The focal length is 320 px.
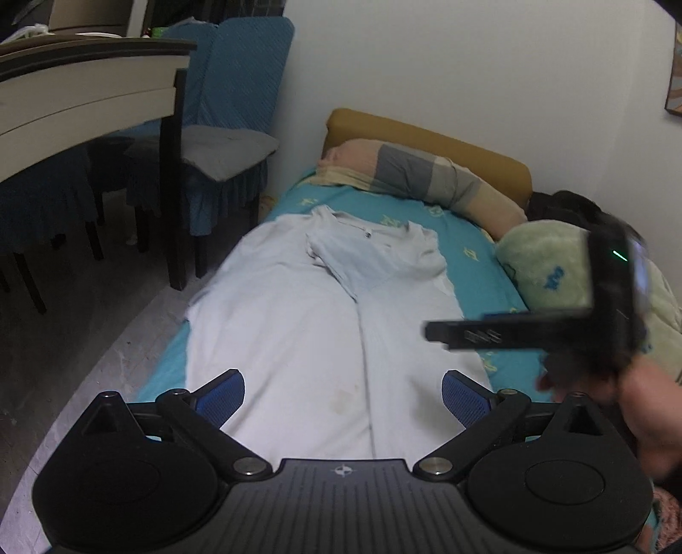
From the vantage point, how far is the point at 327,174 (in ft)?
2.67

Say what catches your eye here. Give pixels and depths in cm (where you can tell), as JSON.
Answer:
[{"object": "dark blurred bar", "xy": [512, 333]}, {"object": "striped pillow", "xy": [426, 174], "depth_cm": 83.9}, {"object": "turquoise sheet", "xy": [478, 264], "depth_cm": 66.2}, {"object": "green blanket", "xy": [550, 264], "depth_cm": 53.3}, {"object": "table", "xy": [85, 93]}, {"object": "long white garment", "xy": [299, 324], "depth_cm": 39.6}]

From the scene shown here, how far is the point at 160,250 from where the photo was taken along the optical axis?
3.601ft

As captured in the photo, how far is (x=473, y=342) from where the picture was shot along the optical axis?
0.22 meters

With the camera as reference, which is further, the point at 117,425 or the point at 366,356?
the point at 366,356

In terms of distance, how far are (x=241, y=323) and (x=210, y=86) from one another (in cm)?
113.3

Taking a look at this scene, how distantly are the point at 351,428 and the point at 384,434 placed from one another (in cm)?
3.3

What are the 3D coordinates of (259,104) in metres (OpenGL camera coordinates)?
(-0.309, 0.697, -0.980)

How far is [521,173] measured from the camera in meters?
1.06

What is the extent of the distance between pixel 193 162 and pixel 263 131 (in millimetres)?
393

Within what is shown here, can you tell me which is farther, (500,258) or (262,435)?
(500,258)

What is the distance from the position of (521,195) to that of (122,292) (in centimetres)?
150.8

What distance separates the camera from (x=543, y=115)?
0.95 metres

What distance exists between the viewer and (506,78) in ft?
2.98

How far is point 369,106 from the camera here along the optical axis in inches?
43.57

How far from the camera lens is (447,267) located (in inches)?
24.12

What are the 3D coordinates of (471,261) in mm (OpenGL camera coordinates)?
(280, 76, -662)

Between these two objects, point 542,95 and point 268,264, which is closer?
point 268,264
